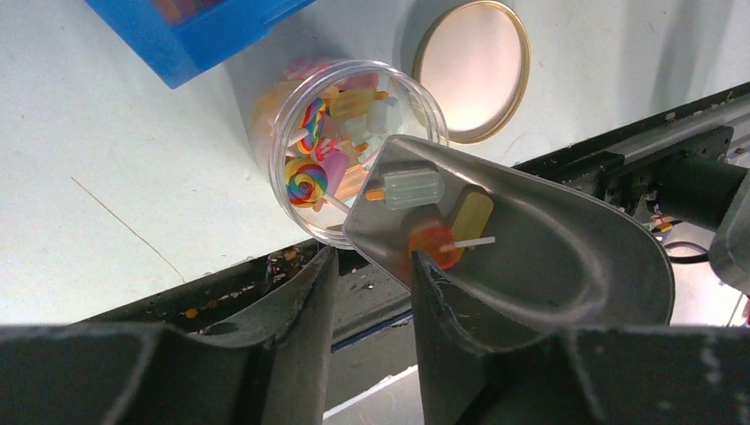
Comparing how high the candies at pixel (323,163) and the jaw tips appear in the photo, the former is higher.
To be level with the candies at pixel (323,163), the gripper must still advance 52mm.
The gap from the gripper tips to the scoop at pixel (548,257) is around 89mm.
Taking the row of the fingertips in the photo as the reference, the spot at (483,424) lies below it.
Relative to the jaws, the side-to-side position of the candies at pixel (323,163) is 23mm left.
